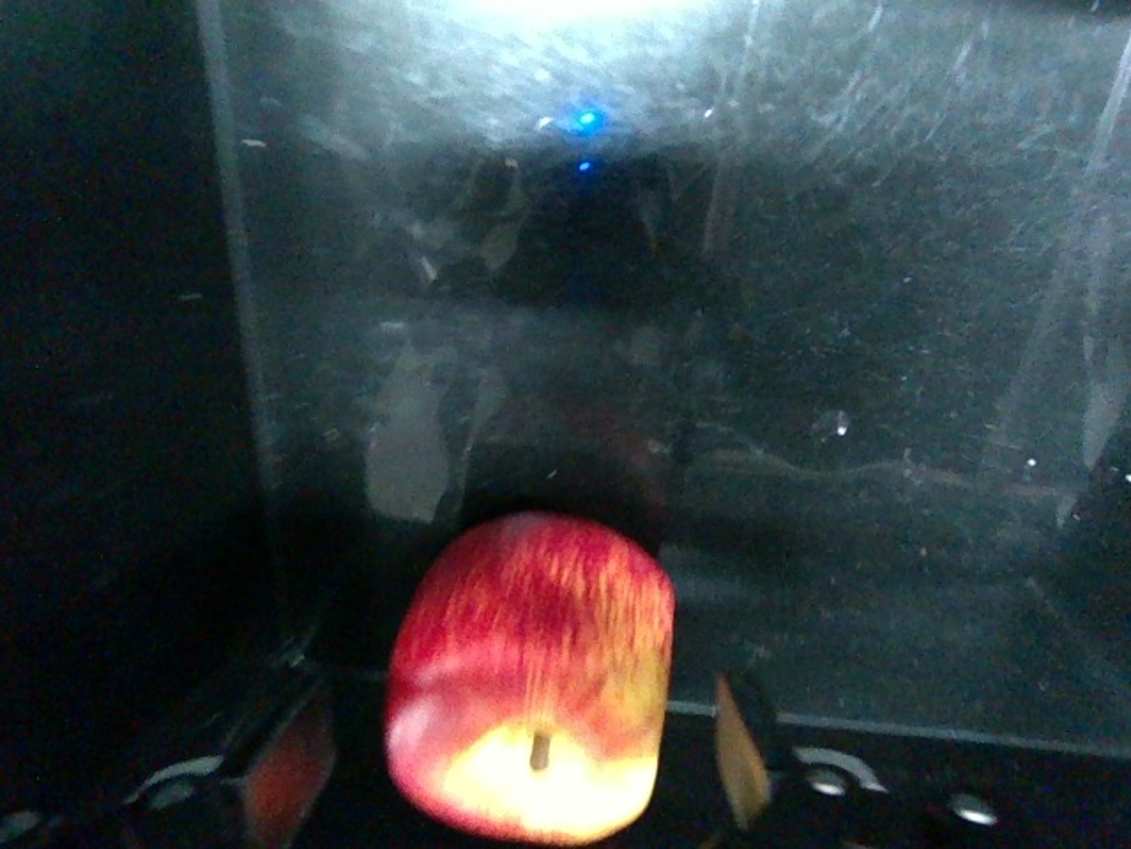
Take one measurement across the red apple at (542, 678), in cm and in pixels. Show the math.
True span ≈ 6.4 cm
Endpoints: (391, 658), (666, 696)
Apparent span = √((666 - 391)² + (696 - 658)²) = 278 px
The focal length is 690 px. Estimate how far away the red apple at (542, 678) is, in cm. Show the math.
Distance from the camera = focal length · true span / apparent span = 690 · 6.4 / 278 = 15.9 cm
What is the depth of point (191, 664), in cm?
17.2
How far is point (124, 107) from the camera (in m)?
0.13
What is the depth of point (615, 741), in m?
0.15
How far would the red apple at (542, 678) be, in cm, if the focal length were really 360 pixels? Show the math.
Distance from the camera = focal length · true span / apparent span = 360 · 6.4 / 278 = 8.3 cm
